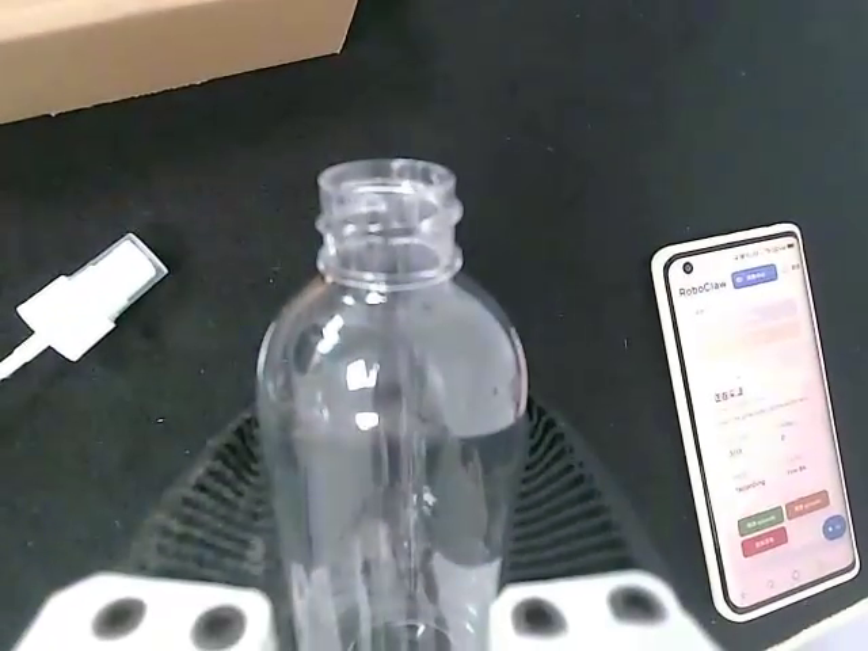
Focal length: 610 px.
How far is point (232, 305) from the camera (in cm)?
21.6
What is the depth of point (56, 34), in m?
0.150
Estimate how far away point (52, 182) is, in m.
0.206
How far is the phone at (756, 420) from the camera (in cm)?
27.1
